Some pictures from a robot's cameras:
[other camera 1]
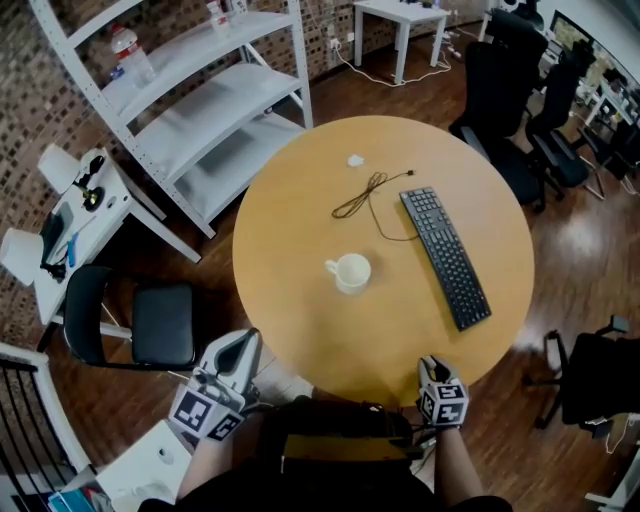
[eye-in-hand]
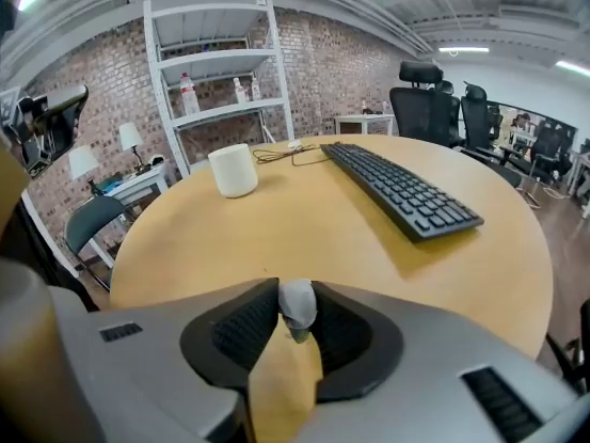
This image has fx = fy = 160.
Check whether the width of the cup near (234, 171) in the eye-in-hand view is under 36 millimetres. No
